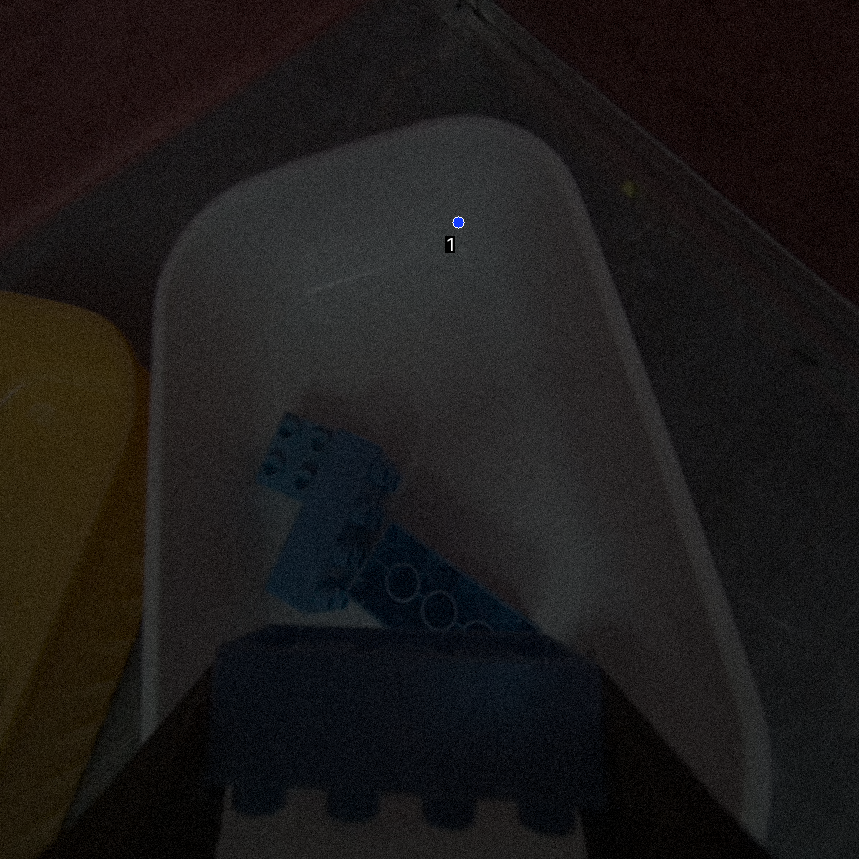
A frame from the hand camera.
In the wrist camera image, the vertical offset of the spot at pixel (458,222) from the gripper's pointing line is 62 mm up.
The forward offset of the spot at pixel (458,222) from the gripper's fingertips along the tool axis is 177 mm.
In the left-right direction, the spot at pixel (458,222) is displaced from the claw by 33 mm to the right.
